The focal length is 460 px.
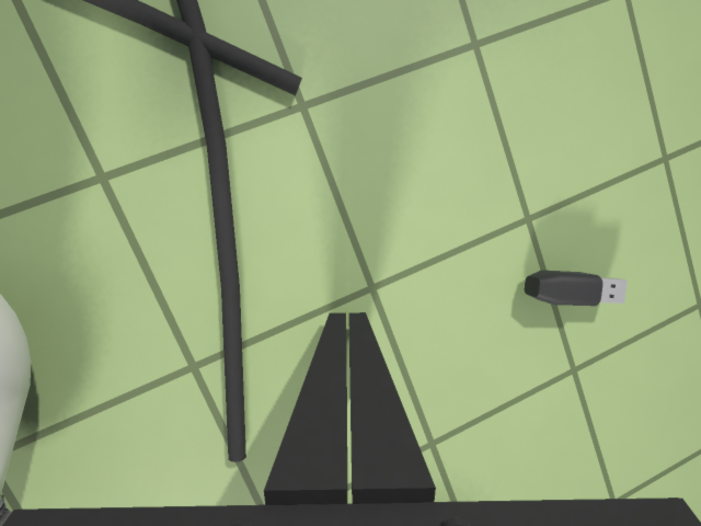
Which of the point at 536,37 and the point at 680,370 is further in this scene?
the point at 680,370

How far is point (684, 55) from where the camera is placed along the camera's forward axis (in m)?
0.161

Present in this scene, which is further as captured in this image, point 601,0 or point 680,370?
point 680,370

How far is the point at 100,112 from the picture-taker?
122 mm

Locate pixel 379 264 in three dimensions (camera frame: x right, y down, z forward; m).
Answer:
(0.009, 0.001, 0.144)

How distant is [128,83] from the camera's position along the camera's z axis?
123 millimetres

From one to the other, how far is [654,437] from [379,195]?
0.146 m

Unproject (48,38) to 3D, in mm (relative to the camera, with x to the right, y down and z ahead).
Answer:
(-78, -58, 117)

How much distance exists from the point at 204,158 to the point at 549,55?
115 mm

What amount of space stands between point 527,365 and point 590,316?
0.030 meters

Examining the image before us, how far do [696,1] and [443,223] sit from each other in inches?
4.77

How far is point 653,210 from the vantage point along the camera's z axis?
0.166 m

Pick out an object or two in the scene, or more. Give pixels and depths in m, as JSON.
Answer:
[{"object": "plug", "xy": [574, 288], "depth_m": 0.146}]

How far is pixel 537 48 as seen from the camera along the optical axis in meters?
0.148

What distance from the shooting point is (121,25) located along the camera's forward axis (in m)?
0.121

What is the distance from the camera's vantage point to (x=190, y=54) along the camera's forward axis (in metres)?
0.122

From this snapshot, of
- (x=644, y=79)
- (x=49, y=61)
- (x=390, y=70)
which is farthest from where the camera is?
(x=644, y=79)

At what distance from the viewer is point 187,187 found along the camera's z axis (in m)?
0.129
